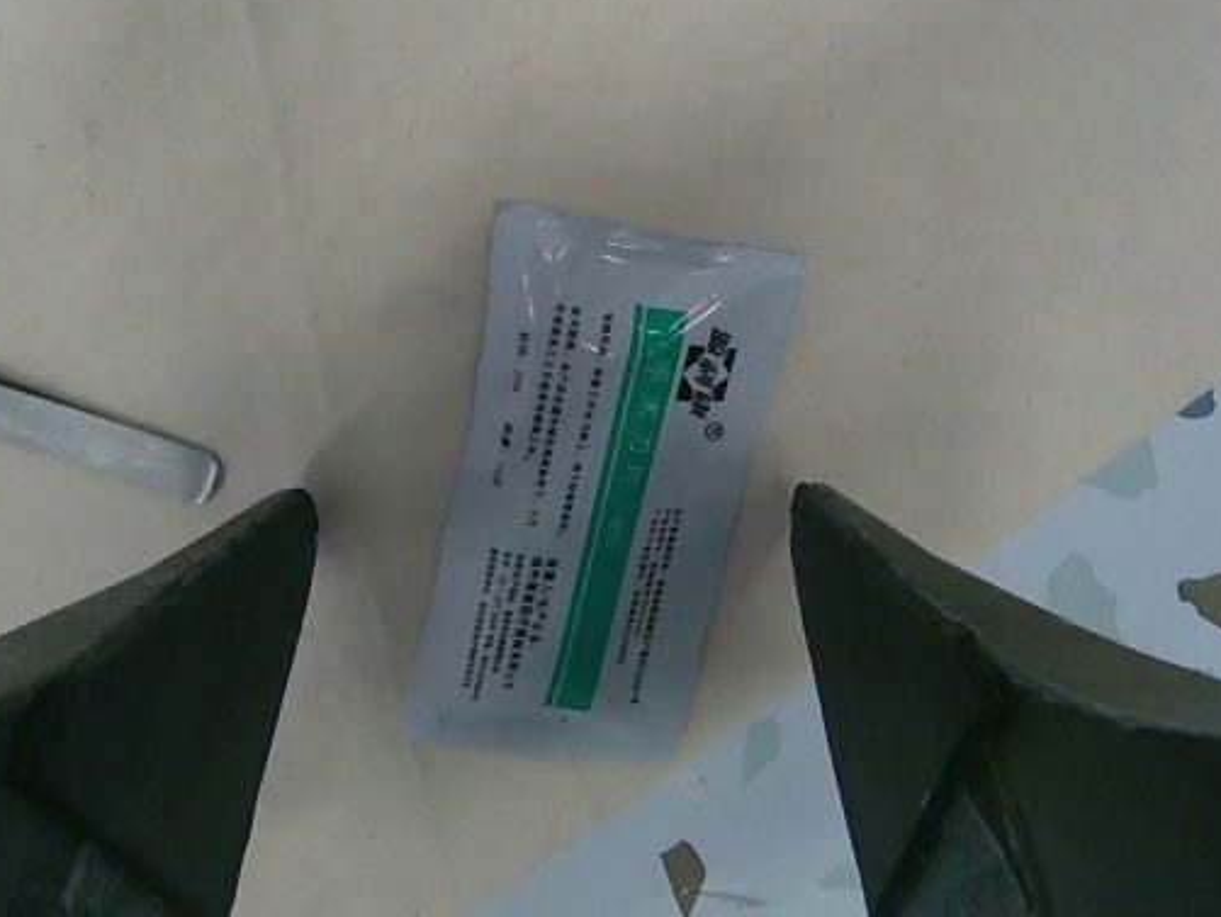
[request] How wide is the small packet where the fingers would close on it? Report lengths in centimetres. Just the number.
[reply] 4.4
